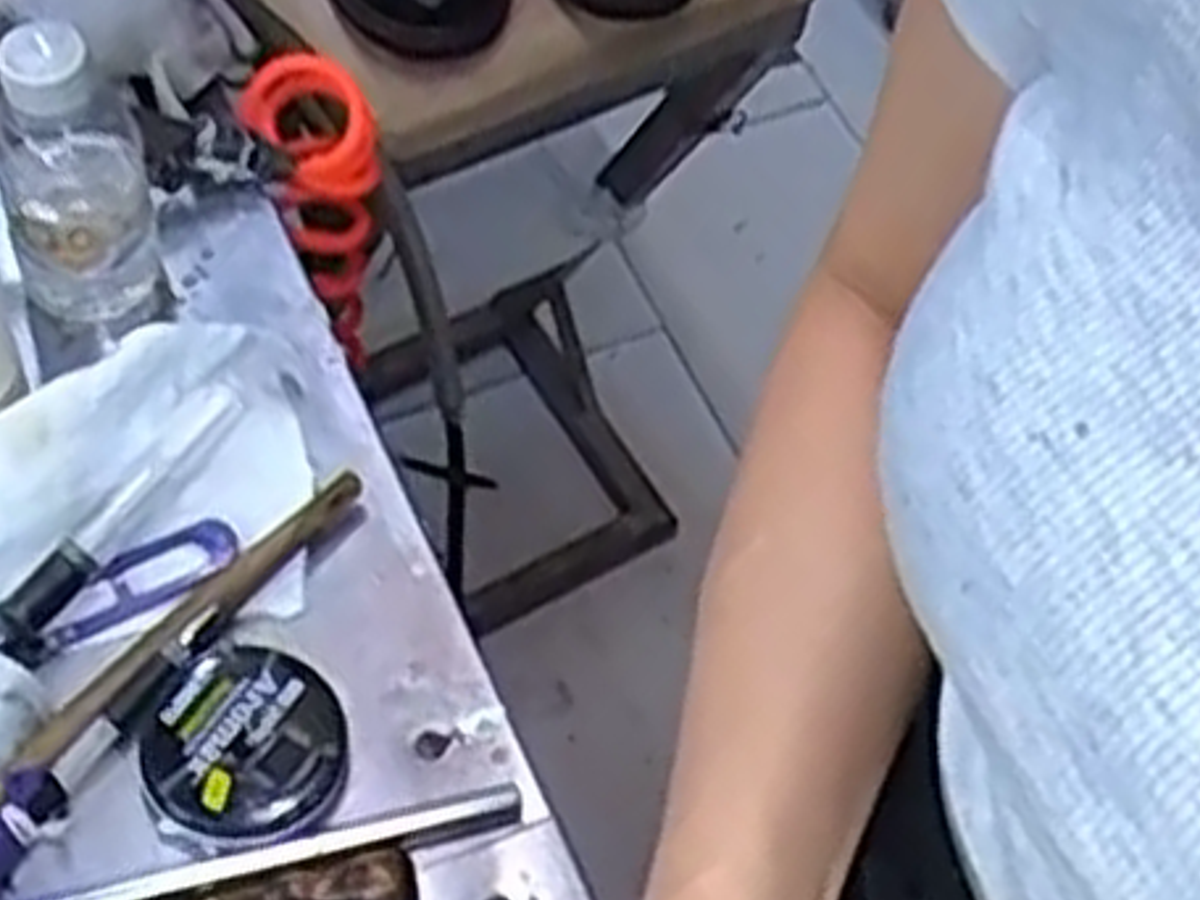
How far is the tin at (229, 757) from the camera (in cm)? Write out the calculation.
Edge pixels: (135, 743), (350, 743)
True size ≈ 7.5 cm
Apparent size = 350 - 135 = 215 px
Focal length ≈ 1780 px
Depth = focal length · true size / apparent size = 1780 · 7.5 / 215 = 62.1 cm
